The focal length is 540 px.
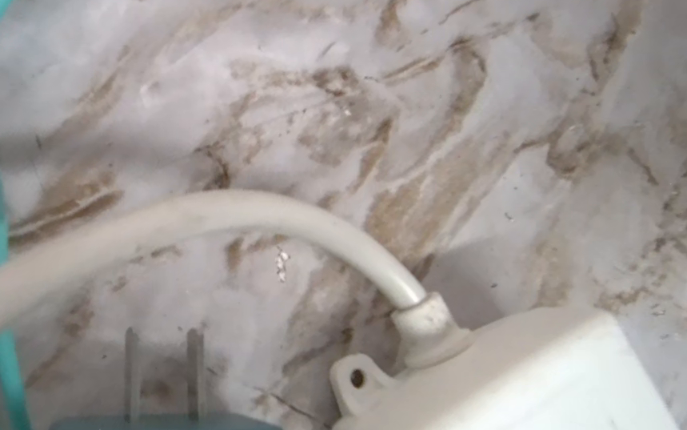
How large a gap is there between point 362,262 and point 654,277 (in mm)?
88

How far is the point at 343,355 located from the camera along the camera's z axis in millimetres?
125

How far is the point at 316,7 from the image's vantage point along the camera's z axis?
0.143 metres

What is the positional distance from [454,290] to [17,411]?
101 mm

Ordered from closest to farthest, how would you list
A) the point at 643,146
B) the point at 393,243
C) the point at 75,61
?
the point at 75,61, the point at 393,243, the point at 643,146

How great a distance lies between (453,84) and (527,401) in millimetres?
77

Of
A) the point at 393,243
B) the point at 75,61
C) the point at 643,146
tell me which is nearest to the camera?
the point at 75,61

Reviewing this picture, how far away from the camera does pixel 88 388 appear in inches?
3.95

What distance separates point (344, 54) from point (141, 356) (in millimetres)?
85

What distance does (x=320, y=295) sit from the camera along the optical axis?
12.6 cm

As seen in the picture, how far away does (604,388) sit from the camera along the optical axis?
0.113 meters

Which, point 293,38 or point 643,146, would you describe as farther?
point 643,146

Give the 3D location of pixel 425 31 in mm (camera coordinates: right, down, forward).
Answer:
(18, -43, 154)

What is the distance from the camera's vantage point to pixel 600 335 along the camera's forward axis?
116mm

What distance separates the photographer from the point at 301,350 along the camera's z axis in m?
0.121

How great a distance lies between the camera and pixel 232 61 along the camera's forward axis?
130 mm

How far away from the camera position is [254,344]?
11.7 centimetres

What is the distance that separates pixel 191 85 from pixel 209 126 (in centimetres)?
1.0

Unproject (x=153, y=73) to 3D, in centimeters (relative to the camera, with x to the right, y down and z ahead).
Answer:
(-4.4, -3.1, 12.2)

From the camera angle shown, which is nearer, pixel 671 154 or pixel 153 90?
pixel 153 90

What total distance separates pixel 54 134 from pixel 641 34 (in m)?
0.157

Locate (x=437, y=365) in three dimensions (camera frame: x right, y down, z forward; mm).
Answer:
(17, 28, 116)

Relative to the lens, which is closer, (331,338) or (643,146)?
(331,338)
